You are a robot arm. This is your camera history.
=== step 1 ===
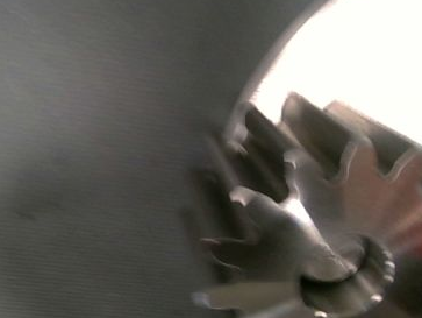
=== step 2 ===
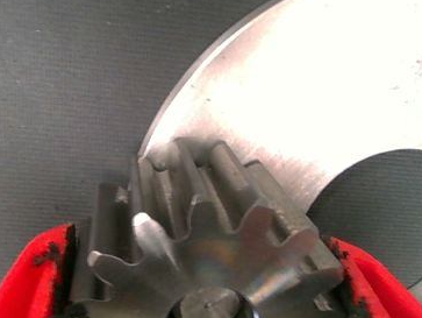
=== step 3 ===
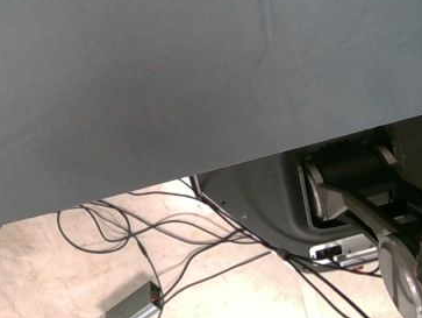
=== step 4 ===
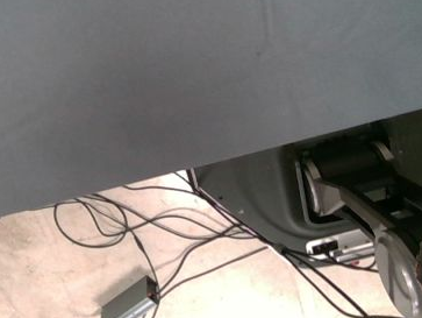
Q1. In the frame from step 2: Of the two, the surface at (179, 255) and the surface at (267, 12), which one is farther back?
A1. the surface at (267, 12)

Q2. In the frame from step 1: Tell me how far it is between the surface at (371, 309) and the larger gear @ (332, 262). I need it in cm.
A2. 1.1 centimetres

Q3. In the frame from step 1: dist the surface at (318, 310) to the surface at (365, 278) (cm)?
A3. 1.0 centimetres

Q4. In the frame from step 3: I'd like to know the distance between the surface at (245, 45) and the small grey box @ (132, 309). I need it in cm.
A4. 150.0 centimetres

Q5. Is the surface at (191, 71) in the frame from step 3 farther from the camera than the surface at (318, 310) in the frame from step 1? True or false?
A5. true

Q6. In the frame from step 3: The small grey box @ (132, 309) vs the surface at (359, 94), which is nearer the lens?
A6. the surface at (359, 94)

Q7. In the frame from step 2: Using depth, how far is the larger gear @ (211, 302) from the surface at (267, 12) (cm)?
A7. 6.2 centimetres

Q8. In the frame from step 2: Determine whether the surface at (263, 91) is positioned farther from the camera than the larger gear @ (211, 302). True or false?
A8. true

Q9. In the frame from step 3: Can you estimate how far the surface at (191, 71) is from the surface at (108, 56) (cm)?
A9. 5.3 centimetres

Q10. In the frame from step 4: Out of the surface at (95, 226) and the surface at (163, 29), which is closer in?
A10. the surface at (163, 29)

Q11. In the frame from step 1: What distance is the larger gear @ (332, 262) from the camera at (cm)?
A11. 8.4 centimetres

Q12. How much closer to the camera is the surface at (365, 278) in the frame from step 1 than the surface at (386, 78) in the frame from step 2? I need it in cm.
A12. 2.6 centimetres

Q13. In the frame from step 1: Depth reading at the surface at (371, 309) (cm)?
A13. 8.6 centimetres

